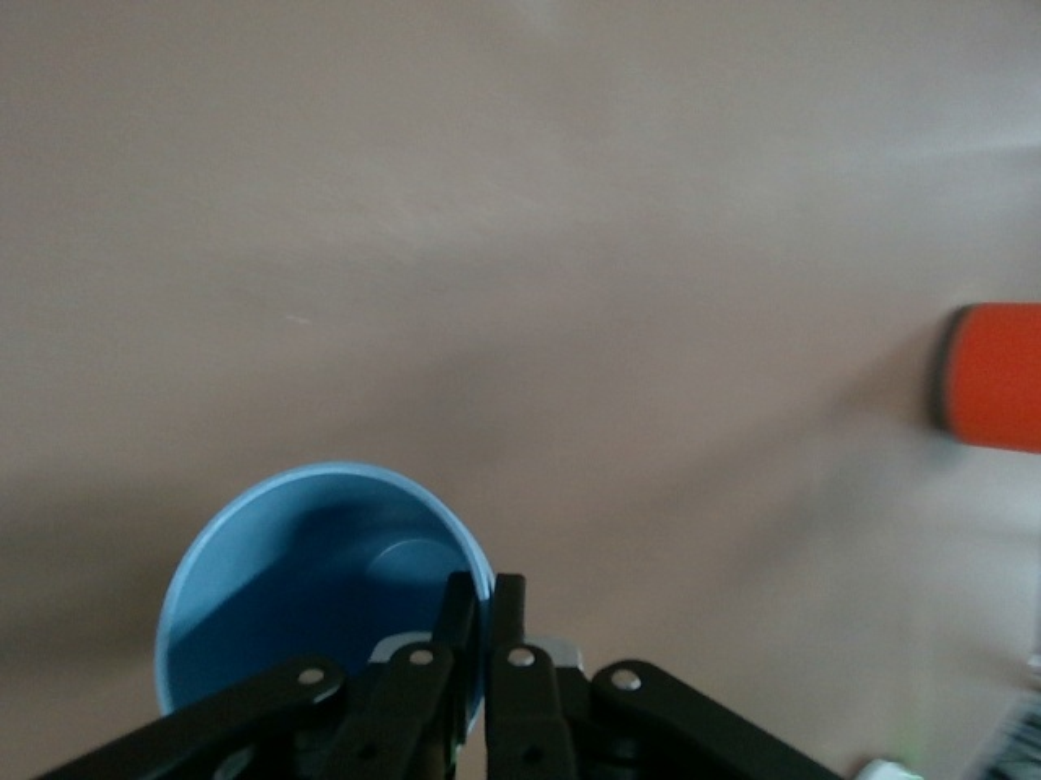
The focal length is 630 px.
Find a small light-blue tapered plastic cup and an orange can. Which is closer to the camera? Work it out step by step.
Small light-blue tapered plastic cup: pixel (331, 559), depth ≈ 18.8 cm
Orange can: pixel (988, 366), depth ≈ 69.8 cm
Comparison: 18.8 < 69.8
Closer to the camera: small light-blue tapered plastic cup
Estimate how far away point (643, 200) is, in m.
0.445
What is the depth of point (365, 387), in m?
0.339
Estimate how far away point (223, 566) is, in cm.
15.0
